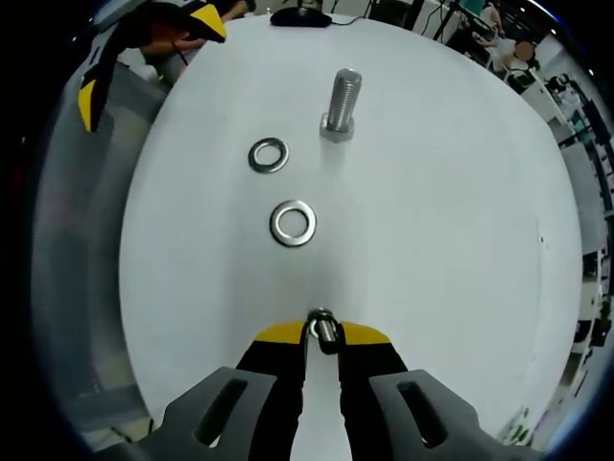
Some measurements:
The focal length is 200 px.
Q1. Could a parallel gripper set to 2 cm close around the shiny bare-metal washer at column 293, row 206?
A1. no

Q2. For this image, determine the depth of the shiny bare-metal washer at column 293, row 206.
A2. about 15.6 cm

